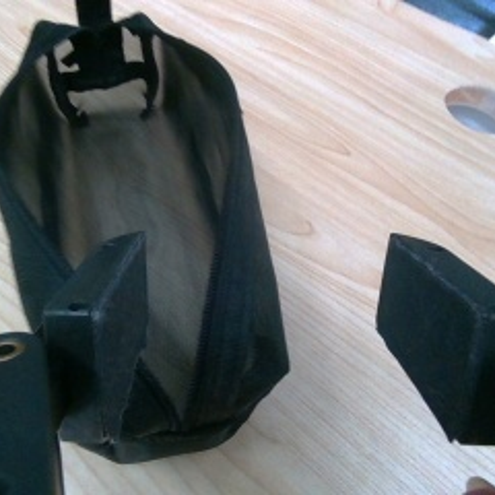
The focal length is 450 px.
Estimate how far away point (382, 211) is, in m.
0.24
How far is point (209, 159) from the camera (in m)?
0.24
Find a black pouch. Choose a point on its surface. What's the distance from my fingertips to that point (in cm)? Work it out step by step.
Where the fingertips would meet: pixel (255, 273), depth ≈ 11.2 cm
Black pouch: pixel (118, 157), depth ≈ 25.1 cm
Ahead = object depth - fingertip depth = 25.1 - 11.2 = 13.9 cm
Right of the fingertips ≈ -6.6 cm
Down from the fingertips ≈ -5.6 cm
Total distance = √(ahead² + right² + down²) = √(13.9² + (-6.6)² + (-5.6)²) = 16.4 cm
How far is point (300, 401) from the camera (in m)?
0.18
